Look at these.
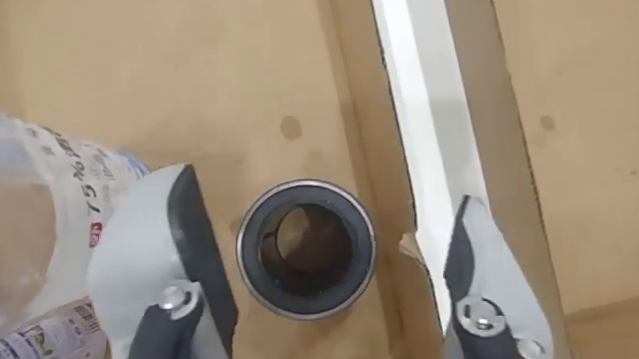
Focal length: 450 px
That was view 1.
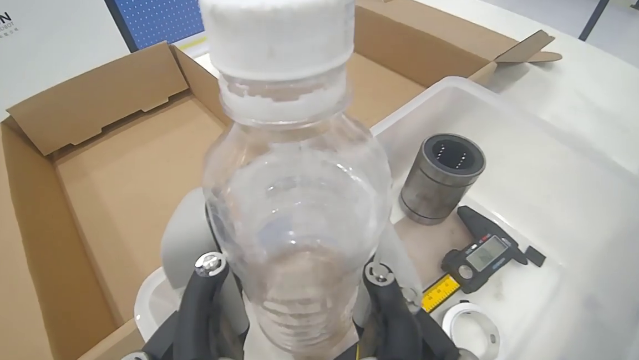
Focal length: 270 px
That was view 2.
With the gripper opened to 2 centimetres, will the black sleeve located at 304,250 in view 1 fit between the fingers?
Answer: no
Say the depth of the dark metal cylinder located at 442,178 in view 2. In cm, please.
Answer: 20.5 centimetres
